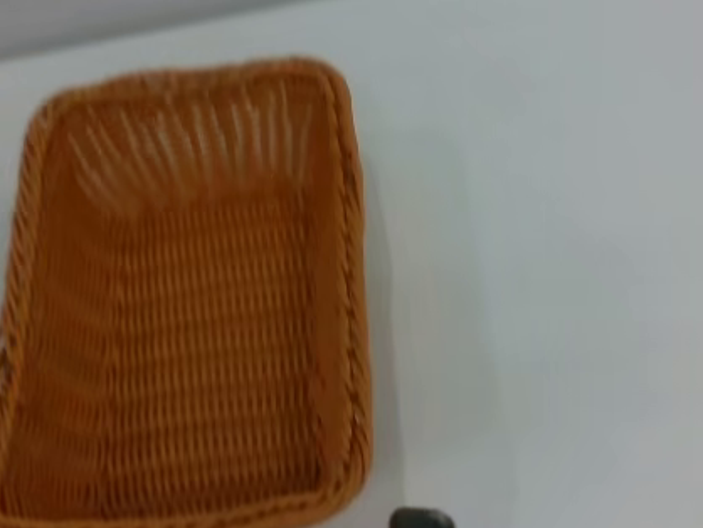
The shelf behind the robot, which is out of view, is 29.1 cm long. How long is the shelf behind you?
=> The shelf behind me is 29.1 cm long.
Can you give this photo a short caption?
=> An empty orange-brown woven basket sits on a plain white surface.
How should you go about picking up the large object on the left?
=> I should grip it firmly by its raised rim and lift slowly, keeping it level without crushing the weave.
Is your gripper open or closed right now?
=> I can't tell, because too little of the gripper is in view to show whether it is open or closed.
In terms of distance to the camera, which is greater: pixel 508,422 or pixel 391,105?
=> pixel 391,105
